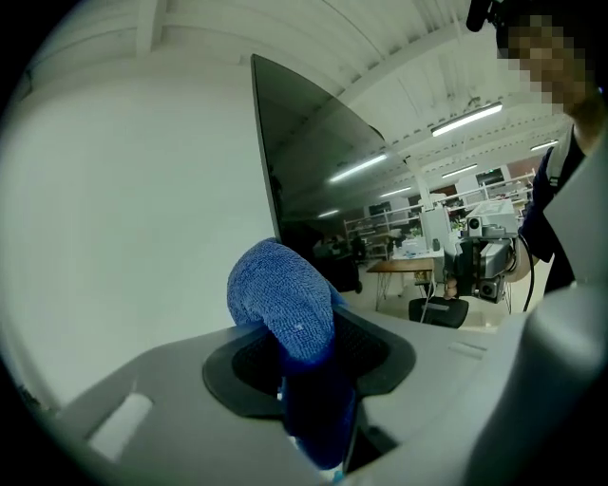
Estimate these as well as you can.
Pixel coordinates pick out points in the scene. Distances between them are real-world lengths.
Pixel (397, 149) and pixel (390, 123) are 0.69m apart.
Comparing pixel (388, 122) and pixel (397, 149), the more distant object is pixel (397, 149).
Looking through the camera, pixel (390, 123) is about 1.64m away.
The estimated depth of pixel (418, 160) from the camera is 2.92m.
Comparing how far pixel (424, 164) and pixel (385, 130) are from the camera, the nearer is pixel (385, 130).
